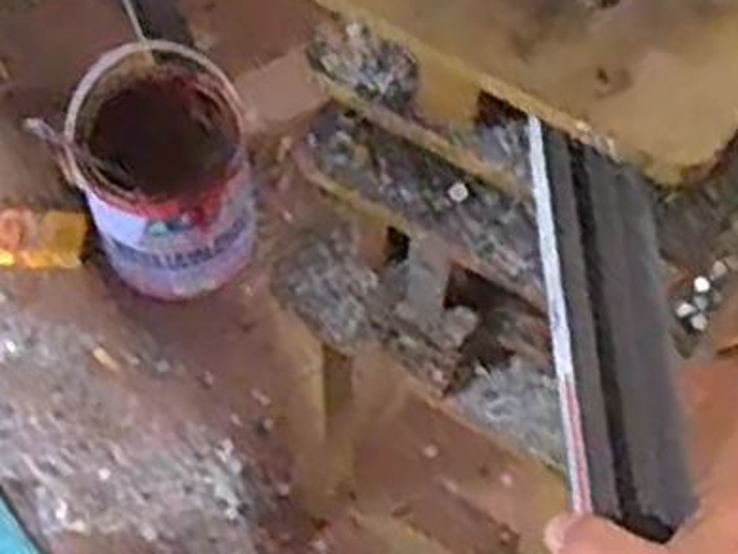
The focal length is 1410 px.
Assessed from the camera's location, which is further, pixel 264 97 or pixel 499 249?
pixel 264 97

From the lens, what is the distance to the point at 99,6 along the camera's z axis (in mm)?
1585

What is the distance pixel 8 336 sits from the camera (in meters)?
1.477

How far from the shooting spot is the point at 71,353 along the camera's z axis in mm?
1470

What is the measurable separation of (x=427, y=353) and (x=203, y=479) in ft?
1.655

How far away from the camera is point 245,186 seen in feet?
4.727

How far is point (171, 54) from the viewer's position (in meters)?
1.402

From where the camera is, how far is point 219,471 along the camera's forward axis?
1400mm

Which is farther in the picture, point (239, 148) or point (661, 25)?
point (239, 148)

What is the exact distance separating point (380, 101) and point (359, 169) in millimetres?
71

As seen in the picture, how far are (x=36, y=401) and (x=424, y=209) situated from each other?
0.705 metres

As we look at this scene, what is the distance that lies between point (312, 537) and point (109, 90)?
0.475 metres

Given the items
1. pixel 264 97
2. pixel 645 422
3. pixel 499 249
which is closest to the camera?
pixel 645 422

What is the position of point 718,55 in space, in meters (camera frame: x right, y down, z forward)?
(0.167, -0.106, 0.671)

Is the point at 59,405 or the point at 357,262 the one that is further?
the point at 59,405

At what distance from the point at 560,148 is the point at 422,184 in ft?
0.667

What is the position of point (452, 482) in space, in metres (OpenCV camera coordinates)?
(0.080, 0.198, 1.354)

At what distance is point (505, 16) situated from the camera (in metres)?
0.671

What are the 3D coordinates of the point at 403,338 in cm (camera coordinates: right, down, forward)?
(2.3, 4.2, 96.5)

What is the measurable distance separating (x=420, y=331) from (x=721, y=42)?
1.106 feet

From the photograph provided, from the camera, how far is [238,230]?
1.443 meters

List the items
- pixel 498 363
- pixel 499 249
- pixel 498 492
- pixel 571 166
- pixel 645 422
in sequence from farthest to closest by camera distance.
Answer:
pixel 498 492
pixel 498 363
pixel 499 249
pixel 571 166
pixel 645 422

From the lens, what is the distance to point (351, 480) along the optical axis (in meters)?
1.347
